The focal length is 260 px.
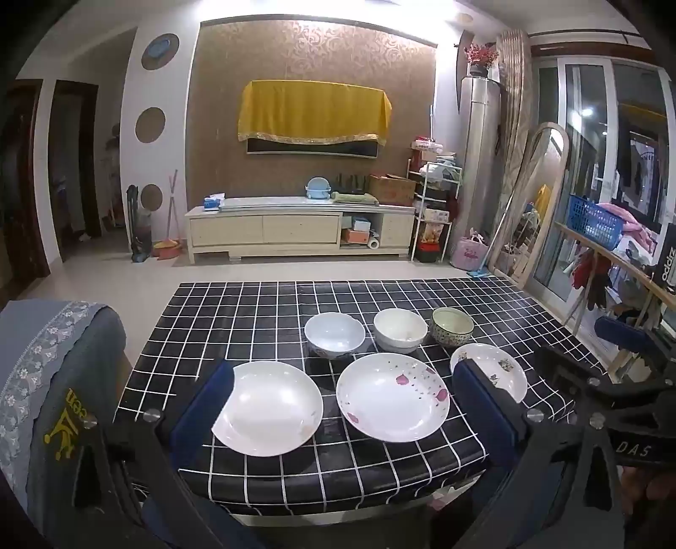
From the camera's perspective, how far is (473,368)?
9.9 cm

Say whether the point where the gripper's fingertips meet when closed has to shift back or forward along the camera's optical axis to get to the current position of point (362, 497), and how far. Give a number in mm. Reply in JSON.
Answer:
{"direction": "forward", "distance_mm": 129}

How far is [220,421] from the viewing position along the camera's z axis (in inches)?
12.40

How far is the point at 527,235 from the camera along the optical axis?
7.620 ft

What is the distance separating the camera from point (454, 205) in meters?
1.949

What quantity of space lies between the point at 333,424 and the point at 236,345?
263 millimetres

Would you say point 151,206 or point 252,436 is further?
point 151,206

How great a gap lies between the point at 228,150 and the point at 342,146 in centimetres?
93.0

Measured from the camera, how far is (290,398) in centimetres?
39.0

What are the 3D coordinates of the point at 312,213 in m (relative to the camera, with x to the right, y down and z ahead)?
(-0.213, -0.494, 1.823)

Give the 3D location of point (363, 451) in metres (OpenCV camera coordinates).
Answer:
(0.032, 0.251, 0.324)

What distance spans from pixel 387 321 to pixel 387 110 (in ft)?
6.354

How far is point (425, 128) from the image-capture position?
6.417 ft

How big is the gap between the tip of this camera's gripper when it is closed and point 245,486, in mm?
297

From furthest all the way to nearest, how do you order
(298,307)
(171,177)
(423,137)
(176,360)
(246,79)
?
(423,137)
(171,177)
(246,79)
(298,307)
(176,360)

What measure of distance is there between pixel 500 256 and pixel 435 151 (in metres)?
1.133

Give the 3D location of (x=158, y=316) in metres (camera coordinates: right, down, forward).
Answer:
(-1.039, 0.195, 1.184)

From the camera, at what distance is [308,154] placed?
1.910 metres

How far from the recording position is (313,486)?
26.5cm

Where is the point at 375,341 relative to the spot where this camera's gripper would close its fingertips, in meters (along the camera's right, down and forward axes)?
(0.073, 0.095, 0.428)

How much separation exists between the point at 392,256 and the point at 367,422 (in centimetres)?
190.3

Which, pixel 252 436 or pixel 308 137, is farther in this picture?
pixel 308 137

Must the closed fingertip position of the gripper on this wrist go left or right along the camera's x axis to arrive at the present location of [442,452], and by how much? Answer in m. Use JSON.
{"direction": "right", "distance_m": 0.155}

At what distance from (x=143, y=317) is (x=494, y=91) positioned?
3103mm

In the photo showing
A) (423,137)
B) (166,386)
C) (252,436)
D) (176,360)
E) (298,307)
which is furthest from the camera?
(423,137)

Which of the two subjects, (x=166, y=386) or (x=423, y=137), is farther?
(x=423, y=137)

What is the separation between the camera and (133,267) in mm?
1621
